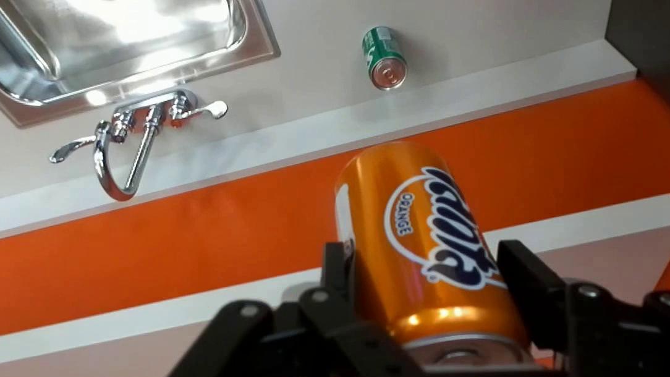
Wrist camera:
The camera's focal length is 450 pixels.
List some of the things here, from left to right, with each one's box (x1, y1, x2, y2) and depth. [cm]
- chrome faucet: [49, 90, 227, 201], 74.2 cm
- green soda can: [362, 27, 407, 90], 64.8 cm

